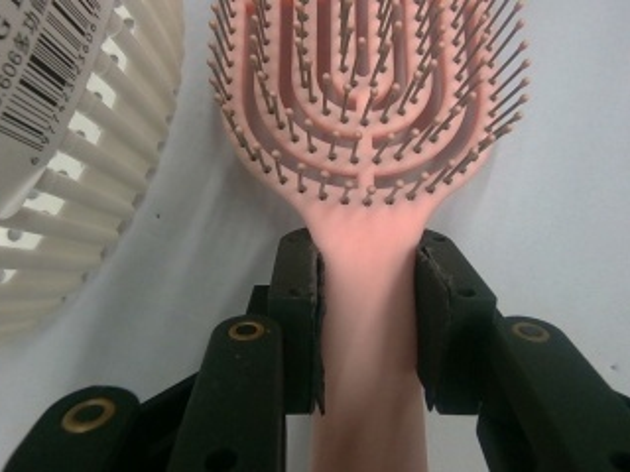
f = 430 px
Determine the additional camera distance of the point at (554, 321) over the point at (467, 272). Give it in m. No need to be exact. Use a full sentence. The difference in camera distance, the point at (554, 321) minus the point at (467, 272), is 0.04 meters.
Determine the additional camera distance of the point at (150, 101) over the point at (10, 262). Give it in m. No need to be exact. Use a full sentence. The difference in camera distance, the point at (150, 101) minus the point at (10, 262), is 0.02 meters.
Not the pixel distance, the real one: how far is the point at (83, 177) from the point at (266, 140)? Give it in m. No need to be exact. Use a full sentence. The point at (83, 177) and the point at (266, 140) sit about 0.04 meters from each other.
What's the distance from my viewpoint to the point at (83, 177)? Give it in m. No need to be exact. Use a full sentence. From where the picture was taken, the point at (83, 177) is about 0.09 meters away.
how far the point at (554, 321) from the point at (10, 262)
Give it in m. No need to be exact. Use a full sentence. Between the point at (554, 321) and the point at (10, 262), the distance is 0.12 meters.
How far does the point at (426, 183) lie from the point of view of this shot? Give it in m. No need to be exact. Use a full sentence. From the lens, the point at (426, 183) is about 0.08 meters away.
Work out how far the point at (266, 140) is from the camera's viewpoint. Give it in m. No need to be exact. Use a full sentence. Along the camera's viewing axis, the point at (266, 140) is 0.09 meters out.
